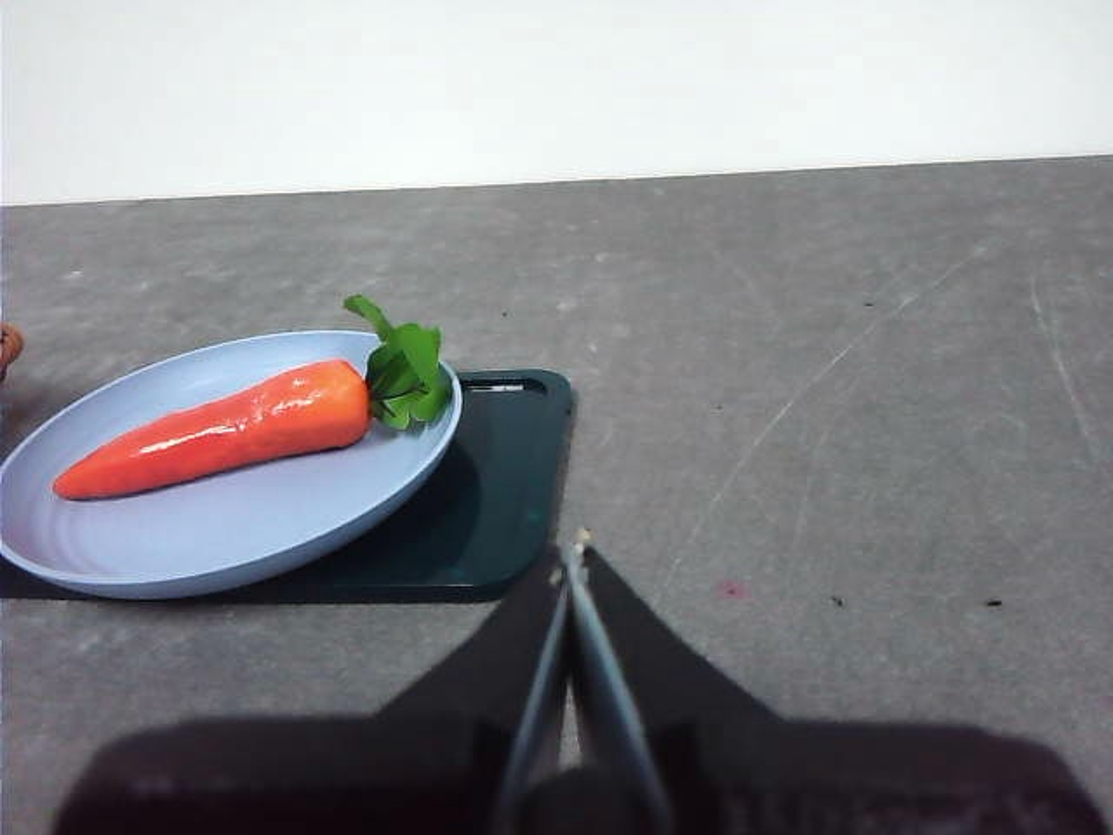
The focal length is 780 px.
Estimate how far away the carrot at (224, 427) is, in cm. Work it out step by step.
True size: about 12.5 cm
Endpoints: (81, 459), (368, 396)
Size in pixels = sqrt((368 - 81)^2 + (459 - 396)^2) = 294 px
Depth = focal length * true size / size in pixels = 780 * 12.5 / 294 = 33.2 cm
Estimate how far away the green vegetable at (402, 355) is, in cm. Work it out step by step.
True size: about 3.4 cm
Endpoints: (368, 364), (439, 346)
Size in pixels = sqrt((439 - 368)^2 + (364 - 346)^2) = 73 px
Depth = focal length * true size / size in pixels = 780 * 3.4 / 73 = 36.3 cm
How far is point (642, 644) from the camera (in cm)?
9.4
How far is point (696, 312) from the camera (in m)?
0.488
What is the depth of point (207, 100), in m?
0.732
